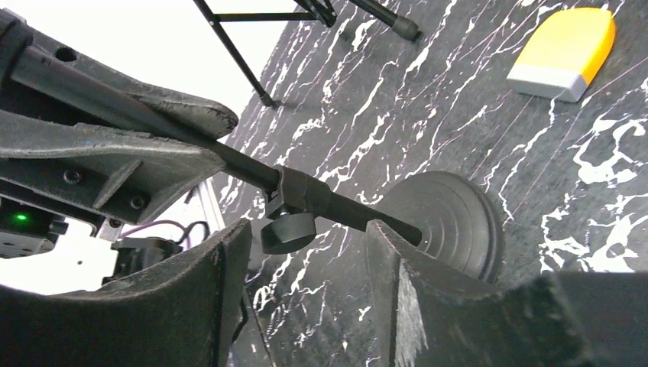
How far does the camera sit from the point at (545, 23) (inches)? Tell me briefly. The range from the camera to the point at (545, 23) is 8.6 inches.
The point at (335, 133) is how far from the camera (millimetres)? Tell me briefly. The depth of the point at (335, 133) is 396 millimetres.
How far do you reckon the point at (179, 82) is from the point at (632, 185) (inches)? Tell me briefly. The point at (179, 82) and the point at (632, 185) sit about 25.1 inches from each other.
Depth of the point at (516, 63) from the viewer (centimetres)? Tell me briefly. Looking through the camera, the point at (516, 63) is about 22.4 centimetres away.
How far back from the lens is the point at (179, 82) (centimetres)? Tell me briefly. The point at (179, 82) sits 60.6 centimetres from the camera.
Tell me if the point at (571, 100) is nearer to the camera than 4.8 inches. No
